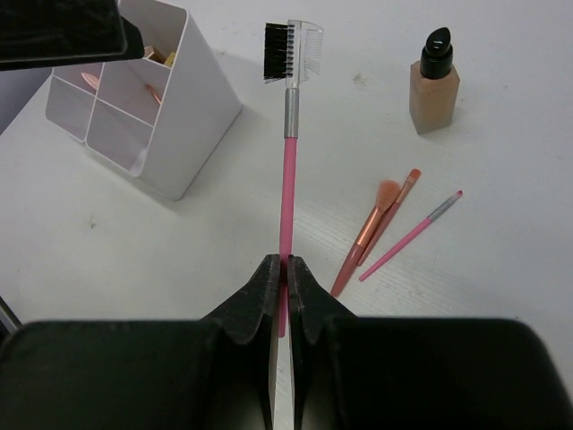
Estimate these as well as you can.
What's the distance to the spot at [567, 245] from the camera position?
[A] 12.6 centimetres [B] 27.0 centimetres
B
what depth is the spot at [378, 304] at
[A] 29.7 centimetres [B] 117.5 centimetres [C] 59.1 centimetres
A
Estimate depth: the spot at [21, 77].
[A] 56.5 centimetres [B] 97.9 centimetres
A
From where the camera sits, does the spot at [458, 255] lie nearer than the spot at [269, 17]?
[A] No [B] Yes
B
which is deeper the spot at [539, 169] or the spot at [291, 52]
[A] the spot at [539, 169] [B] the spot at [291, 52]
A
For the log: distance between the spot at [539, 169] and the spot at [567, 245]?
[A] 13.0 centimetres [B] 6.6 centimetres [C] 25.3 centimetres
B
